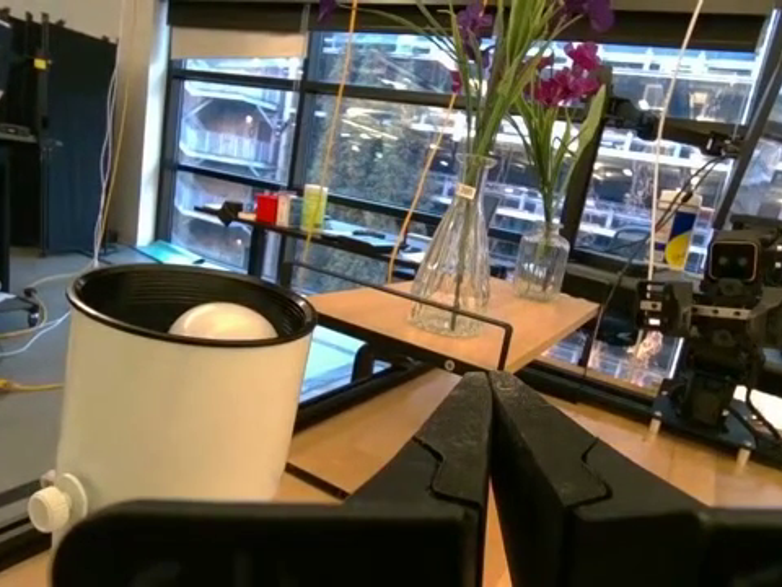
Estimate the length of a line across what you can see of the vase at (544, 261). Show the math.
Actual size ≈ 6.0 cm
Opposite edges: (519, 257), (565, 266)
Size in pixels = √((565 − 519)² + (266 − 257)²) = 47 px
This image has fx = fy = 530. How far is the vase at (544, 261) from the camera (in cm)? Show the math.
Depth = focal length × actual size / size in pixels = 530 × 6.0 / 47 = 67.7 cm
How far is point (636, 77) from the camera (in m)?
3.224
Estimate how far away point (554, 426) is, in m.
0.077
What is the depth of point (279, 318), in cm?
28.0
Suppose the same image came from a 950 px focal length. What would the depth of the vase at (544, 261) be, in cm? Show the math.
Depth = focal length × actual size / size in pixels = 950 × 6.0 / 47 = 121.3 cm
